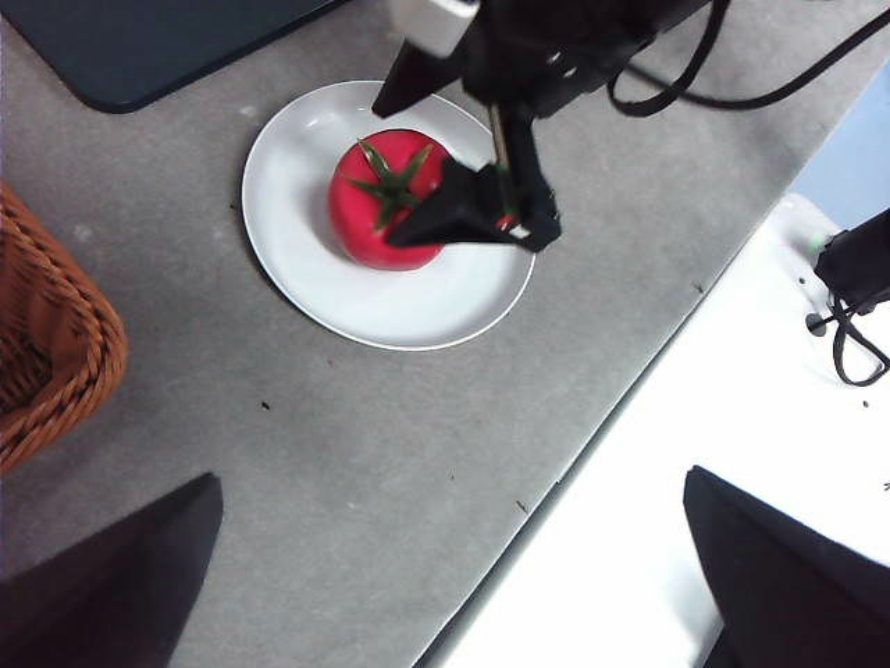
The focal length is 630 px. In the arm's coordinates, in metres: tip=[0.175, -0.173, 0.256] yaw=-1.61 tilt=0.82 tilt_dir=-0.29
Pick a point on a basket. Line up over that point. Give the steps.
Basket: pixel (42, 336)
Spot straight below the gripper: (341, 571)
Offset right in the image ≈ -0.153 m
Offset up in the image ≈ 0.101 m
Image right, in the arm's axes = (cos(yaw), sin(yaw)) = (cos(-1.61), sin(-1.61)) = (-0.039, -0.999)
Image up, in the arm's axes = (-sin(yaw), cos(yaw)) = (0.999, -0.039)
Move = offset right * image right + offset up * image up = -0.153 * (-0.039, -0.999) + 0.101 * (0.999, -0.039) = (0.107, 0.149) m
Target = tip + move = (0.175, -0.173) + (0.107, 0.149) = (0.282, -0.024) m
Distance to move = sqrt(0.107^2 + 0.149^2) = 0.183 m
Lined up to begin with (within 0.02 m)? 0.183 >= 0.02, so no
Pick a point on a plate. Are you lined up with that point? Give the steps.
Plate: pixel (459, 298)
Spot straight below the gripper: (341, 571)
Offset right in the image ≈ 0.062 m
Offset up in the image ≈ 0.165 m
Image right, in the arm's axes = (cos(yaw), sin(yaw)) = (cos(-1.61), sin(-1.61)) = (-0.039, -0.999)
Image up, in the arm's axes = (-sin(yaw), cos(yaw)) = (0.999, -0.039)
Move = offset right * image right + offset up * image up = 0.062 * (-0.039, -0.999) + 0.165 * (0.999, -0.039) = (0.162, -0.068) m
Target = tip + move = (0.175, -0.173) + (0.162, -0.068) = (0.337, -0.241) m
Distance to move = sqrt(0.162^2 + (-0.068)^2) = 0.176 m
Lined up (within 0.02 m)? 0.176 >= 0.02, so no
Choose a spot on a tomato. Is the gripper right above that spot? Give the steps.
Tomato: pixel (377, 209)
Spot straight below the gripper: (341, 571)
Offset right in the image ≈ 0.000 m
Offset up in the image ≈ 0.183 m
Image right, in the arm's axes = (cos(yaw), sin(yaw)) = (cos(-1.61), sin(-1.61)) = (-0.039, -0.999)
Image up, in the arm's axes = (-sin(yaw), cos(yaw)) = (0.999, -0.039)
Move = offset right * image right + offset up * image up = 0.000 * (-0.039, -0.999) + 0.183 * (0.999, -0.039) = (0.183, -0.007) m
Target = tip + move = (0.175, -0.173) + (0.183, -0.007) = (0.358, -0.180) m
Distance to move = sqrt(0.183^2 + (-0.007)^2) = 0.183 m
Lined up (within 0.02 m)? 0.183 >= 0.02, so no
